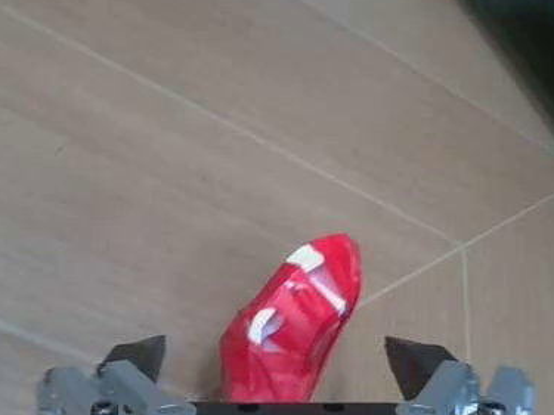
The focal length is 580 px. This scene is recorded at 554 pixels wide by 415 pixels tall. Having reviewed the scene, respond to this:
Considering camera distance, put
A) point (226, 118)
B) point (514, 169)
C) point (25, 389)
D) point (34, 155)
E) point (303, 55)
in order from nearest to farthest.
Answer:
1. point (25, 389)
2. point (34, 155)
3. point (226, 118)
4. point (303, 55)
5. point (514, 169)

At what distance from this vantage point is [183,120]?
0.28 metres

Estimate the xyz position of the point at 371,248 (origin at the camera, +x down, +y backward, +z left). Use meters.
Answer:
(0.021, -0.300, -0.048)

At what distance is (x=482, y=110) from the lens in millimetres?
440

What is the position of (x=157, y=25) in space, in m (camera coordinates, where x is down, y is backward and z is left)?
(-0.098, -0.309, 0.065)

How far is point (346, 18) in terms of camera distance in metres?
0.41

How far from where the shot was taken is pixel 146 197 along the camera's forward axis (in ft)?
0.81

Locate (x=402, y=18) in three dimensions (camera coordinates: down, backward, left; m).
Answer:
(-0.145, -0.451, -0.096)

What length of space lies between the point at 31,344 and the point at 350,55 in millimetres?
281

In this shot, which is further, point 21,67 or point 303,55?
point 303,55

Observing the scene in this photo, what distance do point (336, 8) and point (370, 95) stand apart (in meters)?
0.08

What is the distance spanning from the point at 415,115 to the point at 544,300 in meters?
0.14

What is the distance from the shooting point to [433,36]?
462 millimetres

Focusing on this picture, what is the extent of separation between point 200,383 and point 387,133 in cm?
20.9

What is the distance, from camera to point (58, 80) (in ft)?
0.84

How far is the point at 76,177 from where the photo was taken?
23.5cm

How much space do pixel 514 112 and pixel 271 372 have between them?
1.170ft

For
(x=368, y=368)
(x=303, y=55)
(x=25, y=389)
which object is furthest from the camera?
(x=303, y=55)

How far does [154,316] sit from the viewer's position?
0.22 meters

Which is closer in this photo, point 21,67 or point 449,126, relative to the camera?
point 21,67

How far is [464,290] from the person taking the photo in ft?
1.05

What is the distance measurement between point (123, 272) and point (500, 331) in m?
0.21
